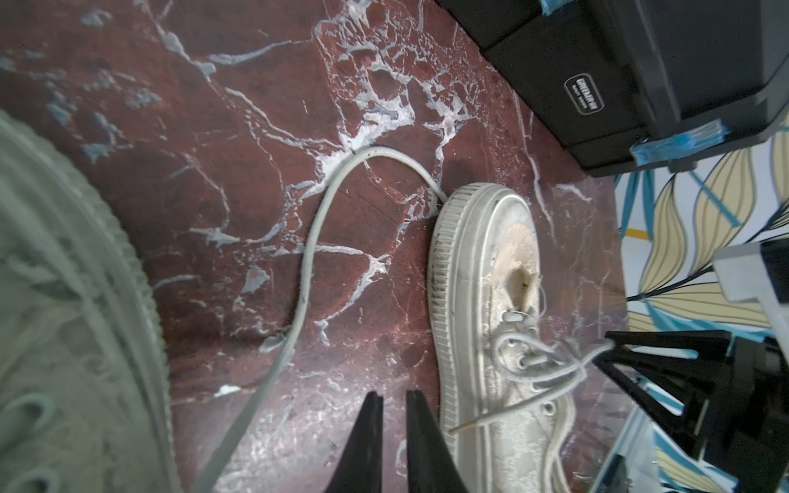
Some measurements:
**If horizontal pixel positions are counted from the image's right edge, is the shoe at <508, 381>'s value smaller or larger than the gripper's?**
Smaller.

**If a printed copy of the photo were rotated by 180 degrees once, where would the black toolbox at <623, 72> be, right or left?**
Left.

